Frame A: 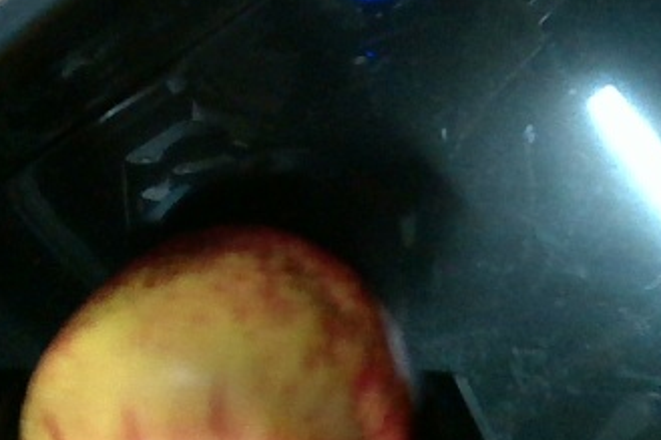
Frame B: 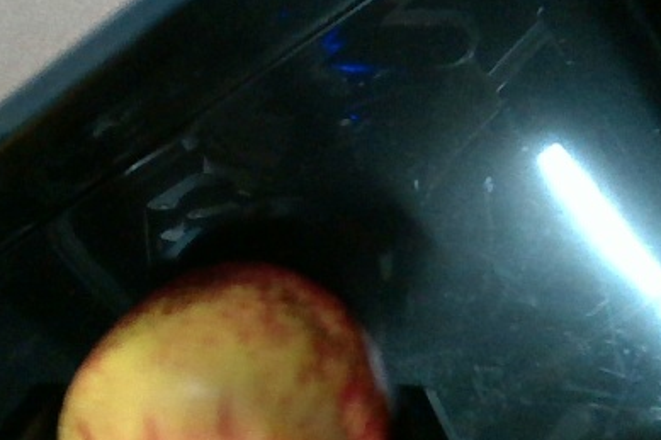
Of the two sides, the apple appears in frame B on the left.
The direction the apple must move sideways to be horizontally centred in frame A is right.
